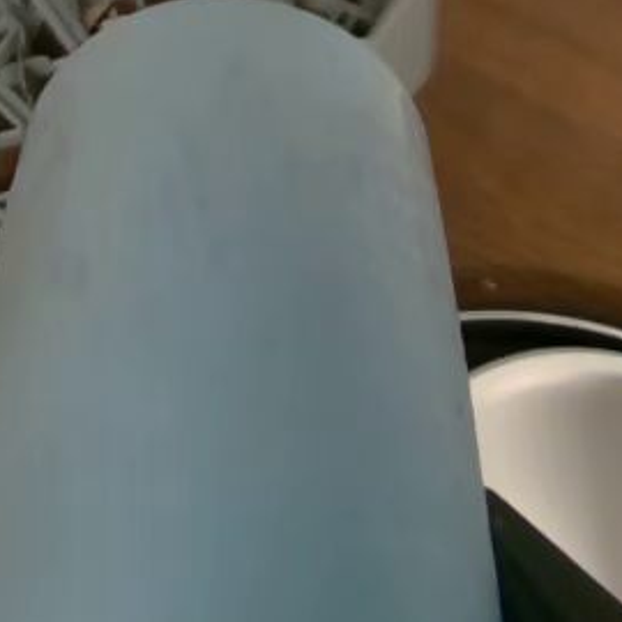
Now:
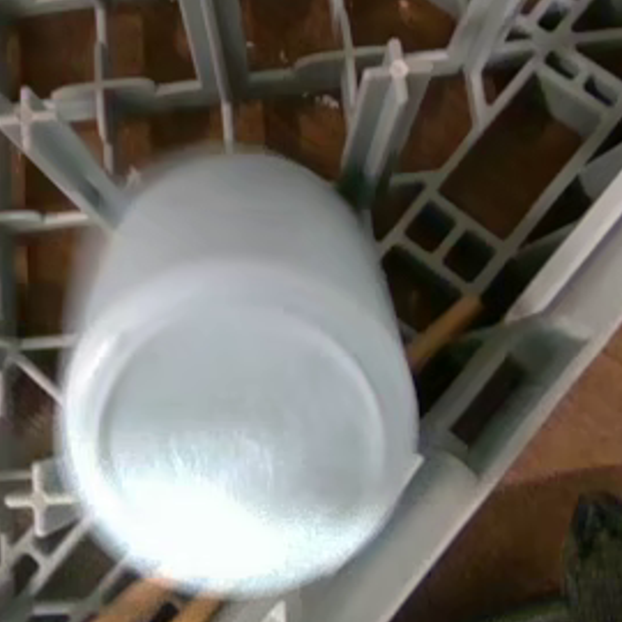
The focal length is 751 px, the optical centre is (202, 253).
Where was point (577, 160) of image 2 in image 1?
hidden
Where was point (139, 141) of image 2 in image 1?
hidden
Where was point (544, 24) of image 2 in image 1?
hidden
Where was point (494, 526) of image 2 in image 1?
hidden
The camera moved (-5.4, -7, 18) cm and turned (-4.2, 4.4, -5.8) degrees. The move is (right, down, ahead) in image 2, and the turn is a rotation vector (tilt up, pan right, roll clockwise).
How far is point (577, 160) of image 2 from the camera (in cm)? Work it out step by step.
In image 1: hidden, so can't triangulate
Estimated depth ≈ 21.5 cm
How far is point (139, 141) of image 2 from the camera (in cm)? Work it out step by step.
In image 1: hidden, so can't triangulate
Estimated depth ≈ 24.0 cm
